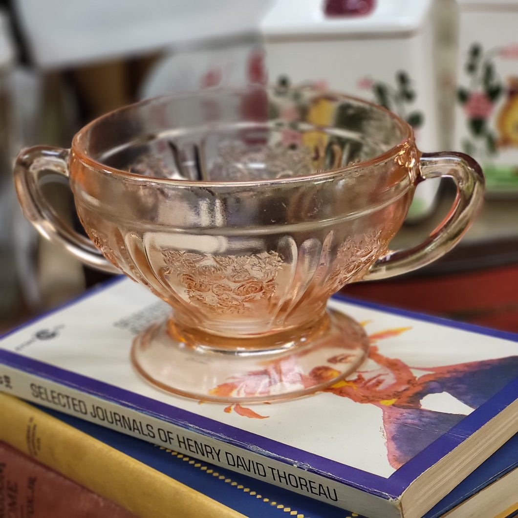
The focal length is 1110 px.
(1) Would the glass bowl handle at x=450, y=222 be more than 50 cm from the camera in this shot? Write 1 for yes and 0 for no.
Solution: 0
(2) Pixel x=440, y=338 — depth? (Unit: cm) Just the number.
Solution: 35.8
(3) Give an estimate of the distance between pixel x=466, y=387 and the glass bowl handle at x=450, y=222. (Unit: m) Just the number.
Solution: 0.049
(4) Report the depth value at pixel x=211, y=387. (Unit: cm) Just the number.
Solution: 33.3
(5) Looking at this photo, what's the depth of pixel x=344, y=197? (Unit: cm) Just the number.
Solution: 30.5
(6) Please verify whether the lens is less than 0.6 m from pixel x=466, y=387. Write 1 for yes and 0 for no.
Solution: 1
